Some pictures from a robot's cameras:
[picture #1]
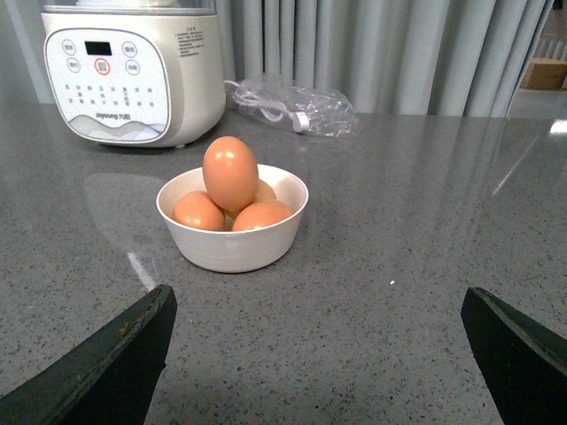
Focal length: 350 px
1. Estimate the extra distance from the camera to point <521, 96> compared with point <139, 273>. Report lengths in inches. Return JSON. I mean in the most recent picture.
{"answer_in": 16.3}
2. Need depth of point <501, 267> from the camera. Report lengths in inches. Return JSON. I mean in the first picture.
{"answer_in": 11.1}
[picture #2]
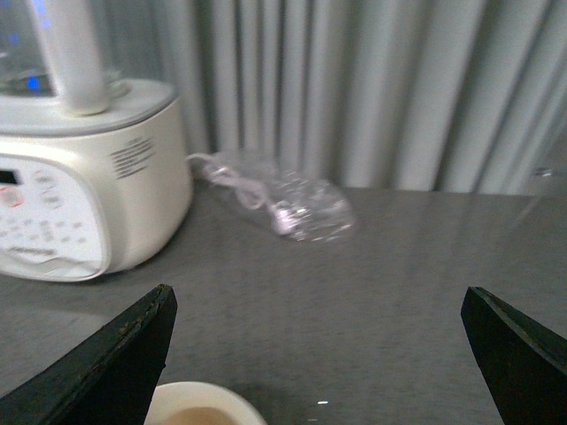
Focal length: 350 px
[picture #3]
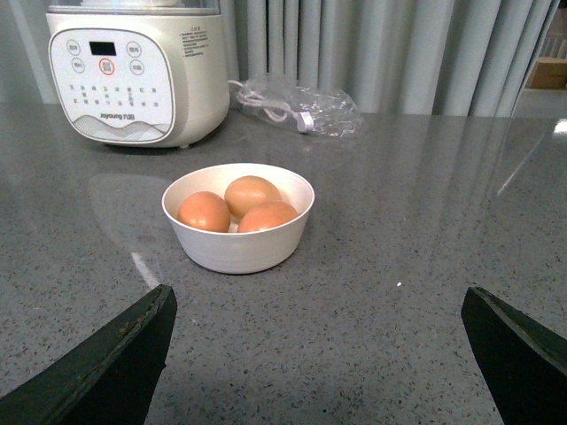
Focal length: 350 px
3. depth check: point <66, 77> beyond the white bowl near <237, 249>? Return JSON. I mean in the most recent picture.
{"answer": true}
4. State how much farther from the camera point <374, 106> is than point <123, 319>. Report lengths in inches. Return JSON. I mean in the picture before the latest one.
{"answer_in": 17.6}
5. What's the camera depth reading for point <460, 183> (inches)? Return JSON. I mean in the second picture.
{"answer_in": 23.7}
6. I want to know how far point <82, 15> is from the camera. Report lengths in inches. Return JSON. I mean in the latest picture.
{"answer_in": 15.2}
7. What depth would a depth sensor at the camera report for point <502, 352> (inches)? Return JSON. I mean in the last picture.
{"answer_in": 3.3}
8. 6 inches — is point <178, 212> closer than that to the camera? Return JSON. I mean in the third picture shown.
{"answer": false}
